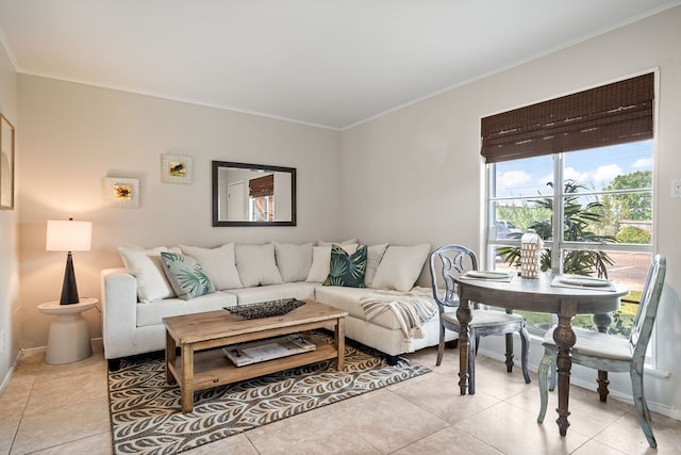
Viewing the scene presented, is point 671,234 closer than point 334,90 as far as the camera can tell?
Yes

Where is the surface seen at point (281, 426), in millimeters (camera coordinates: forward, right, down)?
(2057, -326, 1099)

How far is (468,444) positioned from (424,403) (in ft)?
1.51

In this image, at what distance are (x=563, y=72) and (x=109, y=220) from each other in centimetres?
410

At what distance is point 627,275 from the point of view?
98.7 inches

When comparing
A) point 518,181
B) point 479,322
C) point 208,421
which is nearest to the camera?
point 208,421

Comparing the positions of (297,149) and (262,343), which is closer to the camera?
(262,343)

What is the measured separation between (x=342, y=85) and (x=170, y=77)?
1555 mm

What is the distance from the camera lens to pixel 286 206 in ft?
15.4

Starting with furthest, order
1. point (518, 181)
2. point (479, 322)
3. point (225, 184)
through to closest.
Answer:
point (225, 184) → point (518, 181) → point (479, 322)

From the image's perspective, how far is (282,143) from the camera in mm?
4668

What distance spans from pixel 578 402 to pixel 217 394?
2305 mm

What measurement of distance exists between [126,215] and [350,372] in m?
2.64

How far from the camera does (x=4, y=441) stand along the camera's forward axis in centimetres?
191

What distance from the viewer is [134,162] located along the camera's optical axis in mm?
3727

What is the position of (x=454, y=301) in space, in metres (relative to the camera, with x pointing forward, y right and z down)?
(2.98, 0.92, 0.59)

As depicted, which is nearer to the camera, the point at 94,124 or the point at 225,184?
the point at 94,124

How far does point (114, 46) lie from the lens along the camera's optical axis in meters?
2.76

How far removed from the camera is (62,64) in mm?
3088

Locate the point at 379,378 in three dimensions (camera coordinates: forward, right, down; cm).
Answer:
(268, 28, 109)

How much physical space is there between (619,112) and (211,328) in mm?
2992

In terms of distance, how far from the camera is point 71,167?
11.3 ft

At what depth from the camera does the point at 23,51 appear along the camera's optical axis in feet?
9.40
